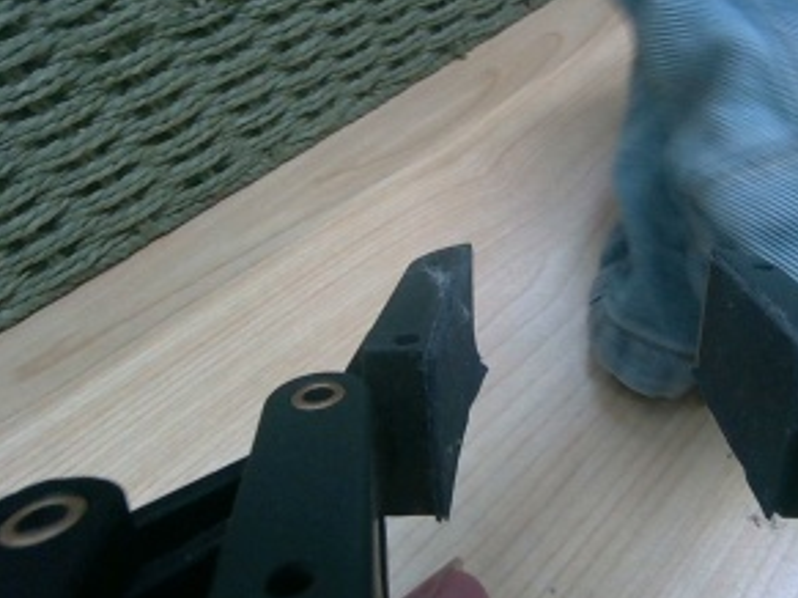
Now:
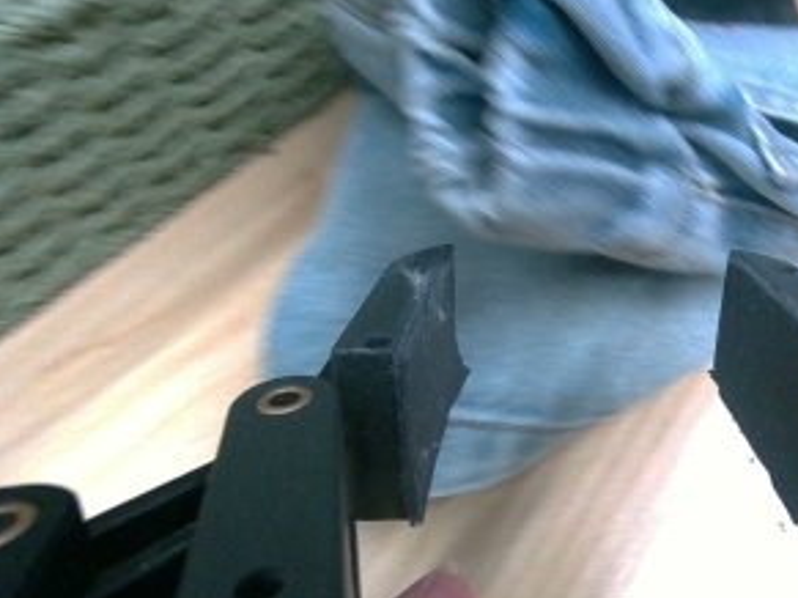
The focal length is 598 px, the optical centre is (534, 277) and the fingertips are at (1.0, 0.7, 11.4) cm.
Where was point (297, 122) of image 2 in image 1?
[486, 38]
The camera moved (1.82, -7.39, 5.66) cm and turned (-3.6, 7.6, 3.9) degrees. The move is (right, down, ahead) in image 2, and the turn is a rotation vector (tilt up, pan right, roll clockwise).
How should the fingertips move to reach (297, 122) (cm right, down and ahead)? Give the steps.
Match in image 1: (486, 38)
Lens distortion: small
Corrected for the turn = (486, 38) rotated by (3.6, -7.6, -3.9) degrees = (384, -6)
Disparity in y = -6 - 122 = -128 px
Pixels from centre = -6 - 277 = -283 px
Depth = (focal length · move down - pixels from centre · move ahead) / disparity = (598 · (-7.39) - (-283) · 5.66) / (-128) = (-4419.22 - (-1601.78)) / (-128) = -2817.44 / (-128) = 22.0 cm
Right of the camera = (x - centre x) · depth / focal length = (297 - 534) · 22.0 / 598 = -8.7 cm
Down from the camera = (y - centre y) · depth / focal length = (122 - 277) · 22.0 / 598 = -5.7 cm
Offset = (right, down, depth) - fingertips = (-8.7, -5.7, 22.0) - (1.0, 0.7, 11.4) = (-9.7, -6.4, 10.6) cm
Between the fingers? no
